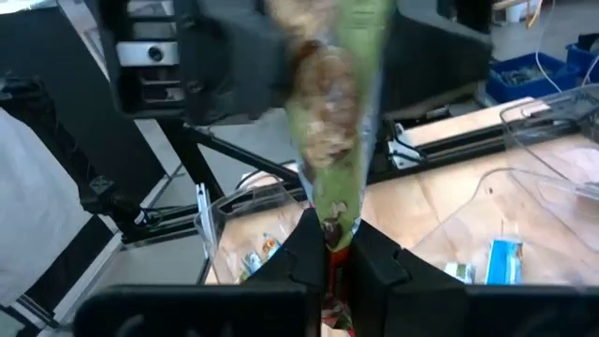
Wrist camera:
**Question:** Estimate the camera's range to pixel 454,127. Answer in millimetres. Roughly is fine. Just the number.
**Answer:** 684

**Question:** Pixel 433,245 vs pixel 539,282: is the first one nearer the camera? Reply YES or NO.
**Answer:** NO

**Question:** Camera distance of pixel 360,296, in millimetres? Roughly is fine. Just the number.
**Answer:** 75

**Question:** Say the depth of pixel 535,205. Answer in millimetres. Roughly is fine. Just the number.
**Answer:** 451

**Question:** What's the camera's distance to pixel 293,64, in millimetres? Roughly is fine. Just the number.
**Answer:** 75

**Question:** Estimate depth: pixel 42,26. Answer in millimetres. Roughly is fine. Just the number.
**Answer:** 2205

